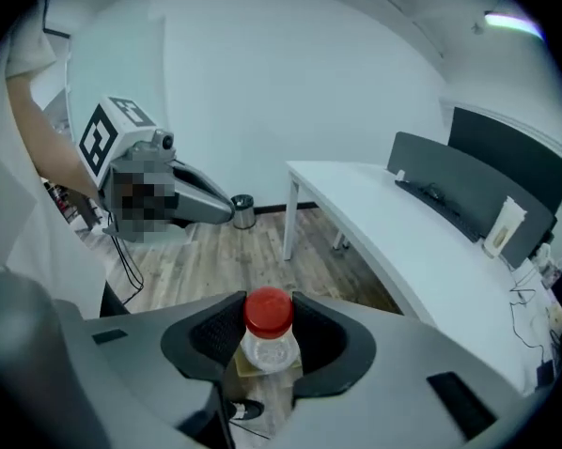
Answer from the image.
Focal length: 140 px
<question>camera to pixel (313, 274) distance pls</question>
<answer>~1.06 meters</answer>
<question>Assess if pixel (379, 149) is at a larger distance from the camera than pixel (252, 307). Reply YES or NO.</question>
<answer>YES</answer>
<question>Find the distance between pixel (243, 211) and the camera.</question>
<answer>~1.35 meters</answer>
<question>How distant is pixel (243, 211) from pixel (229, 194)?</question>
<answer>~0.29 meters</answer>
